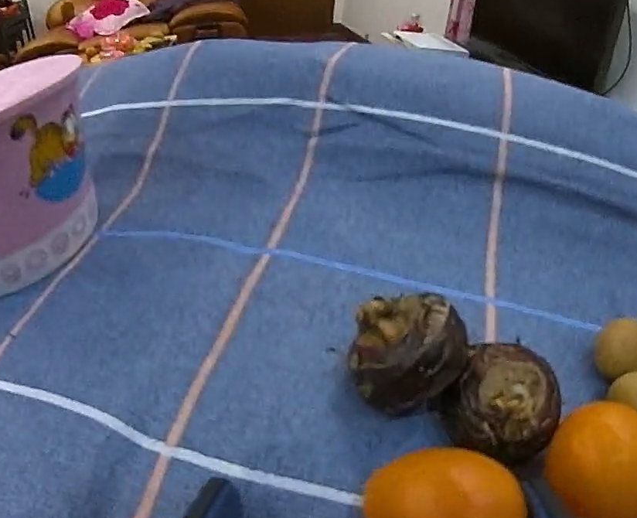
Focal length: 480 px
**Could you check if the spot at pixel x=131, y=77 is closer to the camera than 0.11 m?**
no

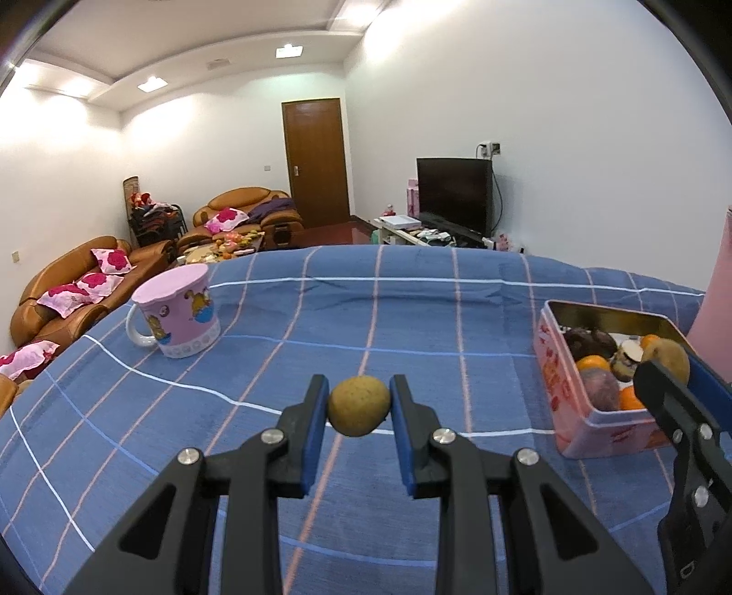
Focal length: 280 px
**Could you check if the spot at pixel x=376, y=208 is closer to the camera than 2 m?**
no

